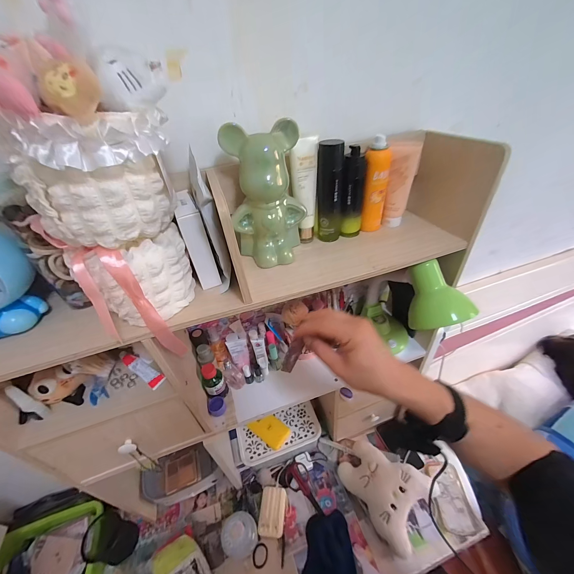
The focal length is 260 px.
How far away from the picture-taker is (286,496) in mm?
665

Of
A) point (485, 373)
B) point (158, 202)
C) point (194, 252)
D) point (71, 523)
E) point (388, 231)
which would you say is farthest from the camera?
point (485, 373)

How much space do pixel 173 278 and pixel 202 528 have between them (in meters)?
0.680

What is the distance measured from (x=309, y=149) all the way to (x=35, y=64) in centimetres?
30.9

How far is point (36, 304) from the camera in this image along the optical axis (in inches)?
14.21

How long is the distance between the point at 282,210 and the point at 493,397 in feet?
2.878

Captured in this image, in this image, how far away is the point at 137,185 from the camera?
273 mm

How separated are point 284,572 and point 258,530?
9.4cm

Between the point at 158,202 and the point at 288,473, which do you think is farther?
the point at 288,473

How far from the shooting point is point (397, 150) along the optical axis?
44.8cm

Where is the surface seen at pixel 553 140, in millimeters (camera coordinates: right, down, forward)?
(739, -405, 719)

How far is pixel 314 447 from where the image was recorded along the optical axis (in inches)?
29.25

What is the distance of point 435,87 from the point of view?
99.3 cm

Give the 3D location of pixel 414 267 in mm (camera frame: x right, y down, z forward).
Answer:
(230, -34, 467)

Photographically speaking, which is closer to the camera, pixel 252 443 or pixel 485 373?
pixel 252 443

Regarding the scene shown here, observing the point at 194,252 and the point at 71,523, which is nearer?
the point at 194,252

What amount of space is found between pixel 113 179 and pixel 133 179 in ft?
0.062

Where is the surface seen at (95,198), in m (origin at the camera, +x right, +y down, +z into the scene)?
(-0.188, -0.087, 0.254)

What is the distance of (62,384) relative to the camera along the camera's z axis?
415 mm

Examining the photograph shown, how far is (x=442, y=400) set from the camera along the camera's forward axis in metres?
0.309

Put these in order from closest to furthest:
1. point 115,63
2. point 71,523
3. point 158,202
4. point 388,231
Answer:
point 115,63 < point 158,202 < point 388,231 < point 71,523

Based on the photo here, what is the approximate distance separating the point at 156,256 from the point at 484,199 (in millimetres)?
477

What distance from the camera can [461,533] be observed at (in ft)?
1.892
